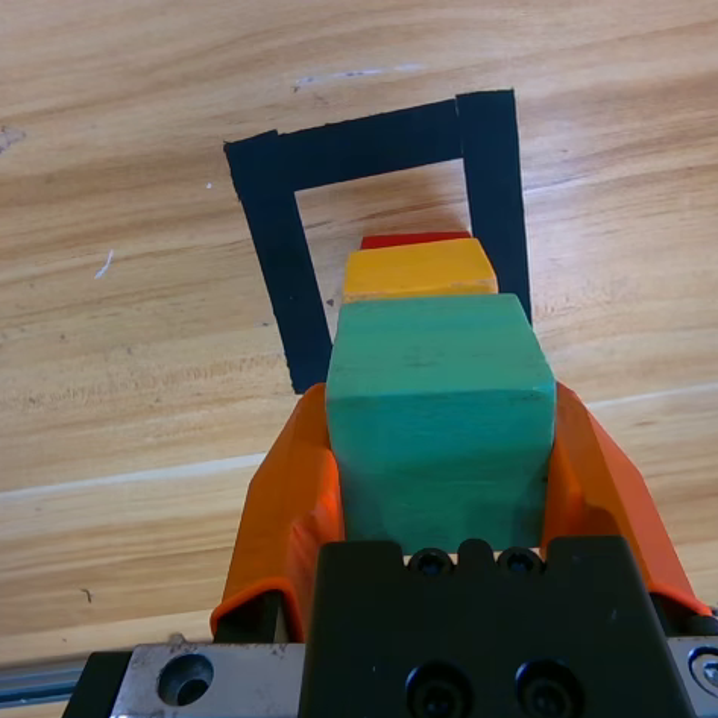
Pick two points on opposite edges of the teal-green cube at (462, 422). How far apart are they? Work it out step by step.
True span ≈ 4.5 cm
Endpoints: (329, 429), (553, 418)
Span in the image = √((553 - 329)² + (429 - 418)²) = 224 px
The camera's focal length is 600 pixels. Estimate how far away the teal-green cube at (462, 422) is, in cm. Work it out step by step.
Distance = focal length × true span / span in the image = 600 × 4.5 / 224 = 12.1 cm
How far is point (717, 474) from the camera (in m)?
0.28
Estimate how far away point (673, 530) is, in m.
0.29
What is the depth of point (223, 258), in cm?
22.8
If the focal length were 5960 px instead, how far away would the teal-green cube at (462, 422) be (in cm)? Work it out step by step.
Distance = focal length × true span / span in the image = 5960 × 4.5 / 224 = 119.7 cm
